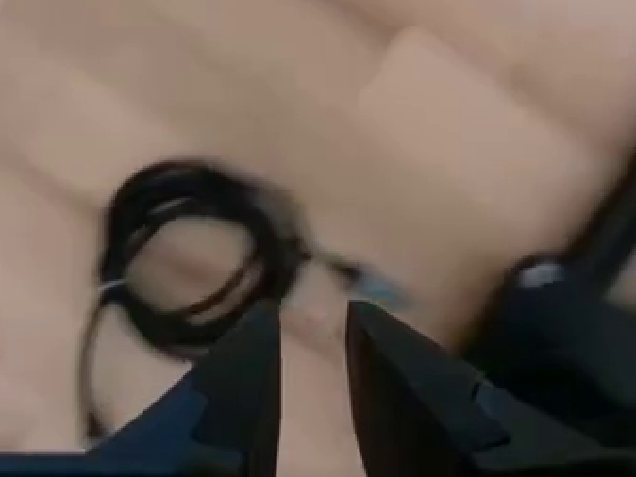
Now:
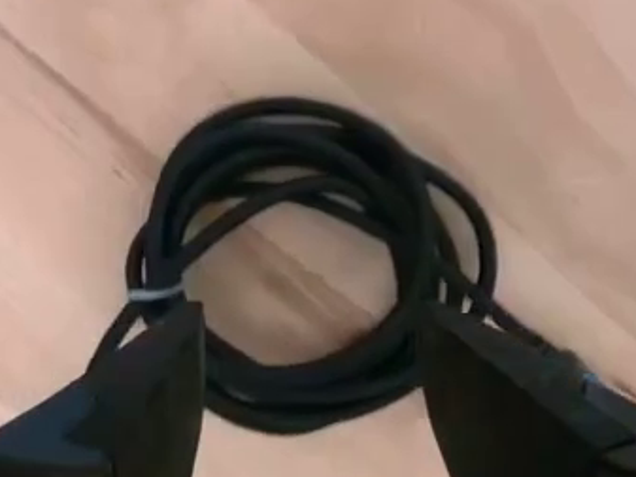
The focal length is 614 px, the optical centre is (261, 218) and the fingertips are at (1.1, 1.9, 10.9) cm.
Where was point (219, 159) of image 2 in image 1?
[133, 203]
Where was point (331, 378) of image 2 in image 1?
[218, 317]
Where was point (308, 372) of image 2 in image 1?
[201, 315]
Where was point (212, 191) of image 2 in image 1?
[135, 223]
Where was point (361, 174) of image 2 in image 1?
[215, 194]
